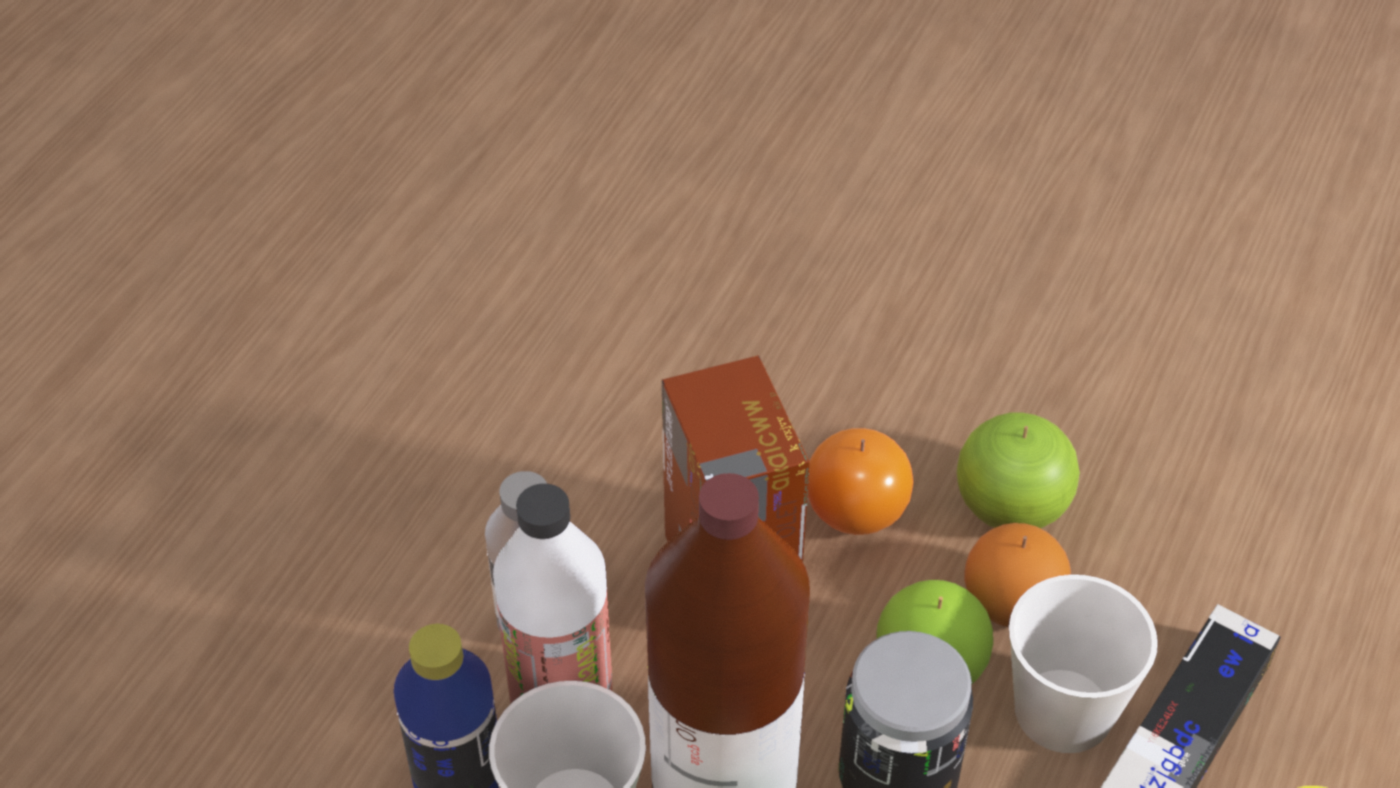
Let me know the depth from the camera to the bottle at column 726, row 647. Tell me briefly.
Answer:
Somewhere near 104 centimetres.
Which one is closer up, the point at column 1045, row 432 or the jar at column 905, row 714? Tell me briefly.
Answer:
Going with the jar at column 905, row 714.
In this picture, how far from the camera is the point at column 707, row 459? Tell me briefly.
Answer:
Somewhere near 122 centimetres.
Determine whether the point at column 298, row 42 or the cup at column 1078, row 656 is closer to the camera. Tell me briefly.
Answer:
the cup at column 1078, row 656
